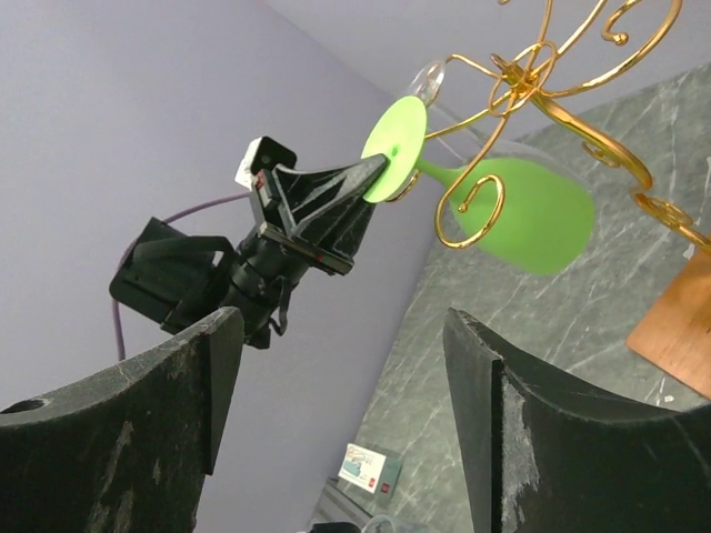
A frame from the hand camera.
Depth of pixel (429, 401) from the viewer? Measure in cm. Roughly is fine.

Around 74 centimetres.

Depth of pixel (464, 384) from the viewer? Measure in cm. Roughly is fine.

Around 12 centimetres.

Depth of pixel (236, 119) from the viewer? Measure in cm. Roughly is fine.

Around 83 centimetres.

